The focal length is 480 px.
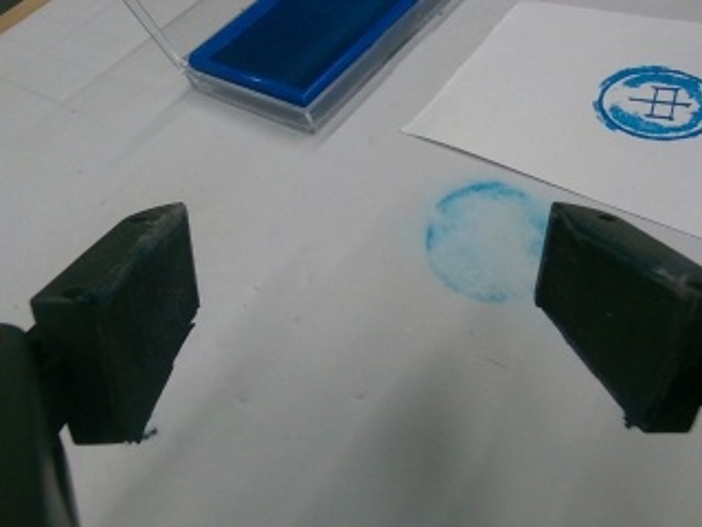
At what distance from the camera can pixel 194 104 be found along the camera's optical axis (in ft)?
0.798

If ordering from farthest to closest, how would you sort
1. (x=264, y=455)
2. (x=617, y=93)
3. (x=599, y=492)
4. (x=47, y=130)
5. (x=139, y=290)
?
(x=47, y=130) > (x=617, y=93) > (x=264, y=455) > (x=599, y=492) > (x=139, y=290)

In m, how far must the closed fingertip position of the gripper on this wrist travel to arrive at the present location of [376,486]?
0.066

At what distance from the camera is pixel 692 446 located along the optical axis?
11.7 cm

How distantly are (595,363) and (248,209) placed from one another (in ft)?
0.459

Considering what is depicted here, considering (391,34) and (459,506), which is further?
(391,34)

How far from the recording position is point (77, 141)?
24.5cm

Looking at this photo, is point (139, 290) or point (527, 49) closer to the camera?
point (139, 290)

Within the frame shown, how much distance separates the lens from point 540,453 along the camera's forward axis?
0.122 meters

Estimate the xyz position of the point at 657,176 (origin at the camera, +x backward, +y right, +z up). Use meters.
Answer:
(-0.162, 0.103, 0.029)

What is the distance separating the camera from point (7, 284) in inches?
7.68

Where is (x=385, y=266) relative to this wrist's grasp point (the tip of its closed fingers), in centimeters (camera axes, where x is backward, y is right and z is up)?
(-5.6, 0.9, -0.6)

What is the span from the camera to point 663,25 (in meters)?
0.204

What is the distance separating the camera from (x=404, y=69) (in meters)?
0.224

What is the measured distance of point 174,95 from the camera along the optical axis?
0.825ft

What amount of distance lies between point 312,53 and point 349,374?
153 millimetres

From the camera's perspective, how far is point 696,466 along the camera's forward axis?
0.114m

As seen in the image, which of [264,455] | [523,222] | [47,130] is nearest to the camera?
[264,455]

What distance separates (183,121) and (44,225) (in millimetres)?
80

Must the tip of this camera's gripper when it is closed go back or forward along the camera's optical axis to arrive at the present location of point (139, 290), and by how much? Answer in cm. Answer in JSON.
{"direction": "back", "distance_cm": 2.8}

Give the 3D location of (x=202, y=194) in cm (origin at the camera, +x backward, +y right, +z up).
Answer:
(-20.2, -6.3, 3.0)

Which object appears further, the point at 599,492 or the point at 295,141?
the point at 295,141

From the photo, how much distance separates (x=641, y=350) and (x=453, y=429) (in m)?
0.063

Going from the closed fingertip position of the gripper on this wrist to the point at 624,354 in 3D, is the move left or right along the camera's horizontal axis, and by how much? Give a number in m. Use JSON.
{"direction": "right", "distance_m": 0.045}

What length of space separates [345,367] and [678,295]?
95 millimetres

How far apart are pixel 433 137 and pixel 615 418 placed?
12.1 cm

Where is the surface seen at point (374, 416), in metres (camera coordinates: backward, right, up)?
(-0.136, 0.006, -0.044)
